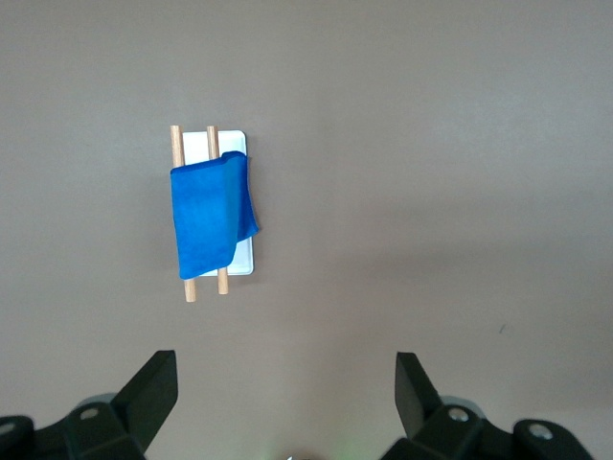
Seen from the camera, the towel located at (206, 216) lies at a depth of 50 centimeters.
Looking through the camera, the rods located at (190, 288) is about 51 centimeters away.
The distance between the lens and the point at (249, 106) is 60 centimeters.
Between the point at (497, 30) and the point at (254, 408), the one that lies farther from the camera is the point at (254, 408).
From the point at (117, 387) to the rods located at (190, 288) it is 32 centimeters.
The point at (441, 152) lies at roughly 61 centimeters from the camera.
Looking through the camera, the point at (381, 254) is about 64 centimeters away.
